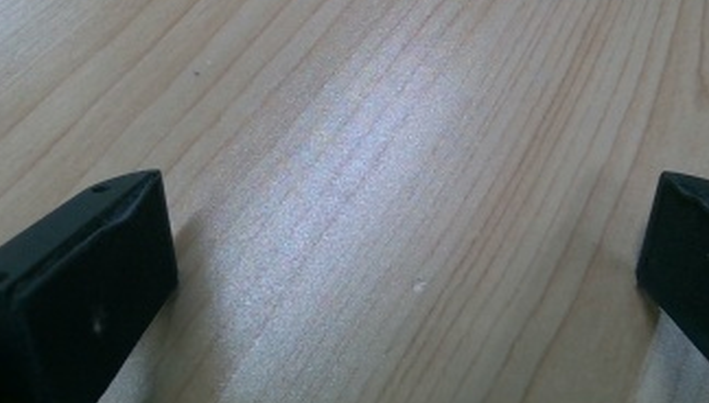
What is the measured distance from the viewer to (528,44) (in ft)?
0.381

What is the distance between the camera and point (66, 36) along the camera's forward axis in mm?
119

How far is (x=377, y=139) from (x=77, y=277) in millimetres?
65

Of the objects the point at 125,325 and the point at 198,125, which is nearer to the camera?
the point at 125,325

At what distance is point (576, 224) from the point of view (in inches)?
3.88

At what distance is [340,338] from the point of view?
91 mm

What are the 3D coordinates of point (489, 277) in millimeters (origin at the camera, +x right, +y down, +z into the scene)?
(27, 15, 95)

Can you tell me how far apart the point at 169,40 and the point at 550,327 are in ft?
0.359

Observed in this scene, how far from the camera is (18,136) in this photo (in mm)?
109

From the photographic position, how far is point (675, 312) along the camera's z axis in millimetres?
77

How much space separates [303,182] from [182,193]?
26 millimetres

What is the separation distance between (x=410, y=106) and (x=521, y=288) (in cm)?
4.7

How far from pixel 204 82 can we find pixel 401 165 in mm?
51

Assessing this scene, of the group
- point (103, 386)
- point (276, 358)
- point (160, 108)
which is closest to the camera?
point (103, 386)

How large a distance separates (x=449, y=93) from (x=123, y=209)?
2.91 inches

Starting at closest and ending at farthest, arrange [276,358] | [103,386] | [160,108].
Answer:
[103,386] < [276,358] < [160,108]

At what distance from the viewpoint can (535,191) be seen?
0.333 ft

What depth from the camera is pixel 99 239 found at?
0.220 ft

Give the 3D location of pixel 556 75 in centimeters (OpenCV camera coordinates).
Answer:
(4.9, -3.1, 11.3)

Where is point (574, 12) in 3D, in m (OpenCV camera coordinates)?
(0.057, -0.049, 0.120)

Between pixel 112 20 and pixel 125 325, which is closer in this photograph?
pixel 125 325

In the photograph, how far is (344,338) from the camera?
9.1 cm

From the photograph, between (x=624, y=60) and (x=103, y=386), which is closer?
(x=103, y=386)
